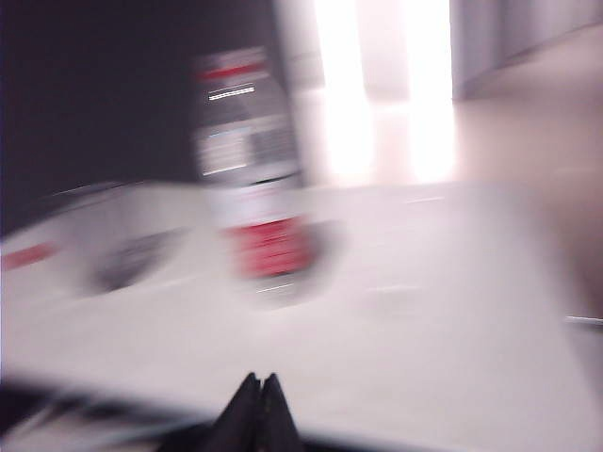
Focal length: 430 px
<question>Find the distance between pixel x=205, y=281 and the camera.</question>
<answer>46.4 centimeters</answer>
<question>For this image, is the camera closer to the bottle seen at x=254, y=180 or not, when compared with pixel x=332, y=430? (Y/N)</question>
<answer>N</answer>
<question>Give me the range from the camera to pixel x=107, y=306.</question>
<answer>44.1 centimeters</answer>
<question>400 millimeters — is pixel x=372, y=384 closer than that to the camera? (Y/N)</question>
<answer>Y</answer>
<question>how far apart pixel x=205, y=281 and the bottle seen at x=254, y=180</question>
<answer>16.6 centimeters</answer>
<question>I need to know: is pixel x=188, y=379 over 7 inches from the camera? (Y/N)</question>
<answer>Y</answer>
